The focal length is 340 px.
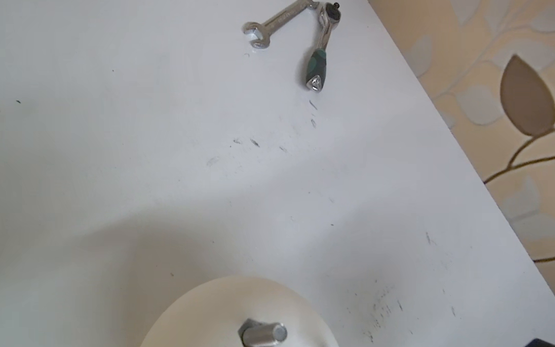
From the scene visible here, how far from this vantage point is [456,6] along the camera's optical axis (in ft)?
1.749

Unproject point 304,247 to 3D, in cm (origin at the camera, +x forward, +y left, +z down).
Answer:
(31.4, -2.5, 6.4)

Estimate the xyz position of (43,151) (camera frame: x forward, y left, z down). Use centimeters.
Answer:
(24.1, 16.8, -1.4)

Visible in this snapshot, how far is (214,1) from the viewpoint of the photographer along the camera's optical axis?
15.24 inches

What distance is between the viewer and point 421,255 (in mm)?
383

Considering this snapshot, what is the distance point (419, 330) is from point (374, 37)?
378 mm

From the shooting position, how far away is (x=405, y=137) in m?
0.457

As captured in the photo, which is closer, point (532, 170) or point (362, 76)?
point (362, 76)

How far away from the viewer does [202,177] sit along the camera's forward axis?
29.3cm

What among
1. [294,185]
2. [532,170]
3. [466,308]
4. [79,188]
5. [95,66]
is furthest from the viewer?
[532,170]

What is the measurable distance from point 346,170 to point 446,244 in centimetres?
15.2

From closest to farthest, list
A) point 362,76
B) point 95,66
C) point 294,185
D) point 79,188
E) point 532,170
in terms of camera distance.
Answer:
point 79,188
point 95,66
point 294,185
point 362,76
point 532,170

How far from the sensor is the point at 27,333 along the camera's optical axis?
0.196 m

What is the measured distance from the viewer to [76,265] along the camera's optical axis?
0.223 m

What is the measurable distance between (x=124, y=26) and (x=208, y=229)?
193 millimetres

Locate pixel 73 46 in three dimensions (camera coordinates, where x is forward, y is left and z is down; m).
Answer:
(0.286, 0.170, -0.098)

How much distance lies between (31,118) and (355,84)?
35.2cm

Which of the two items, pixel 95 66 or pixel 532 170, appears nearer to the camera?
pixel 95 66

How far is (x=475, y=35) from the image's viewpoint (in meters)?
0.525

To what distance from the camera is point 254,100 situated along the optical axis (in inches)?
14.06

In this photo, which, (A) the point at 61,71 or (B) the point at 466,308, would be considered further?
(B) the point at 466,308

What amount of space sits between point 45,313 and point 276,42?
0.336m

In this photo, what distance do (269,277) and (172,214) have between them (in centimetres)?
9.3
